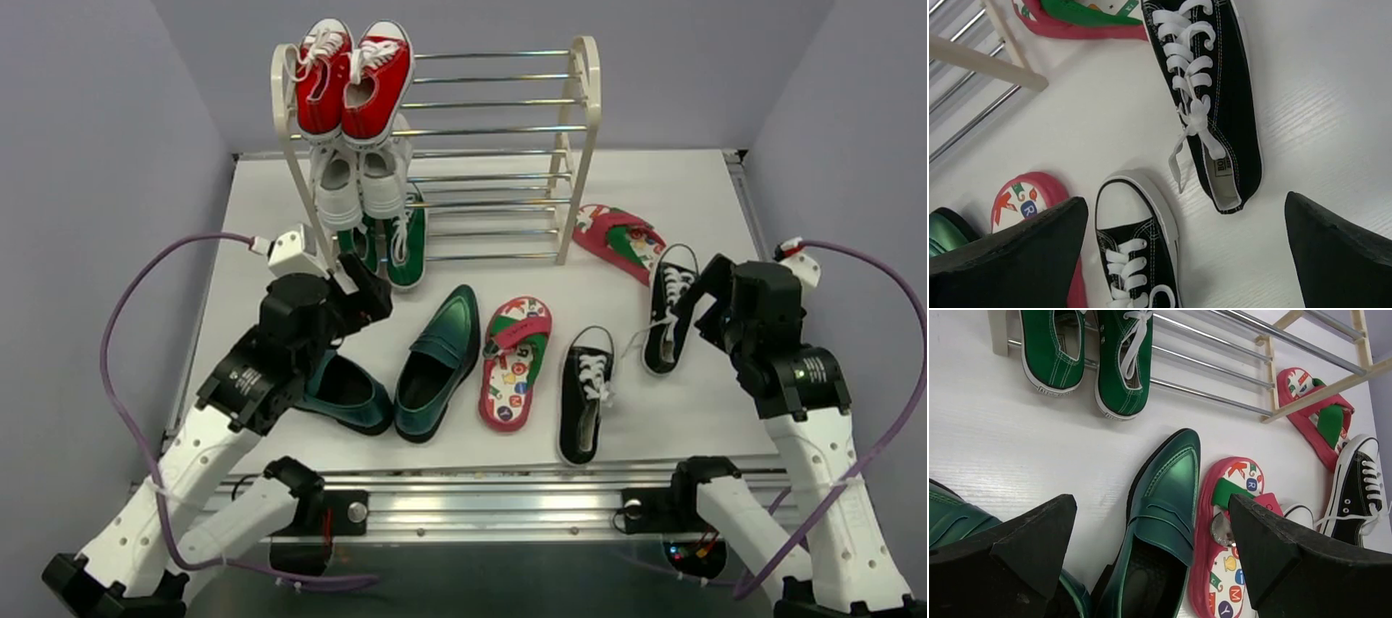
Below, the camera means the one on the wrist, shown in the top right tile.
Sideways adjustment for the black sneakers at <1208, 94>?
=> That's 1.6 centimetres right.
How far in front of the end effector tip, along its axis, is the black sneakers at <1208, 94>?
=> About 14.9 centimetres.
